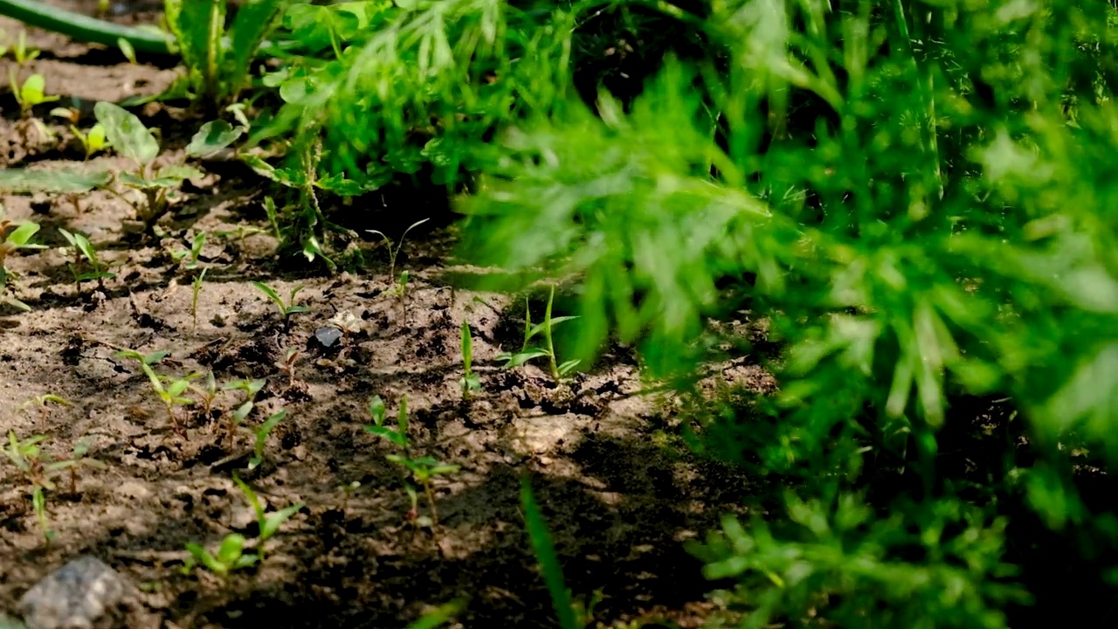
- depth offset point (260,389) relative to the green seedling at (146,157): -4.6 in
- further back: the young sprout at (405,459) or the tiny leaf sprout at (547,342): the tiny leaf sprout
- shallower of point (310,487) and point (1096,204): point (1096,204)
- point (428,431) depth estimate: 27.7 in
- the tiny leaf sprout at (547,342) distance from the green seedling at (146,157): 9.6 in
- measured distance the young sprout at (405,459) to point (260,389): 4.2 in
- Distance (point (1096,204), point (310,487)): 13.1 in
